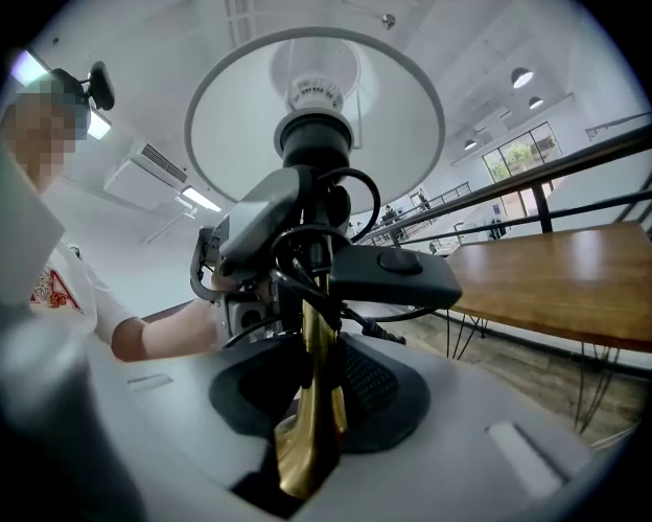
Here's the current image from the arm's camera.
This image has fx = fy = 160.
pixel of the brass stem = (315, 338)
